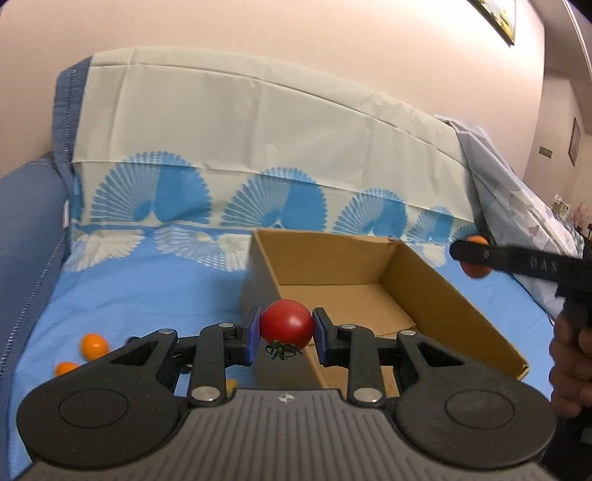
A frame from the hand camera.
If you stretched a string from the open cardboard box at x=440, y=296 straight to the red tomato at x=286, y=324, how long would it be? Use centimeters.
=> approximately 36.3 cm
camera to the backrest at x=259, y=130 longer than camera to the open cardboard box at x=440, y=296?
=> yes
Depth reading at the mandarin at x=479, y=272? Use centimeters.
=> approximately 18.1 cm
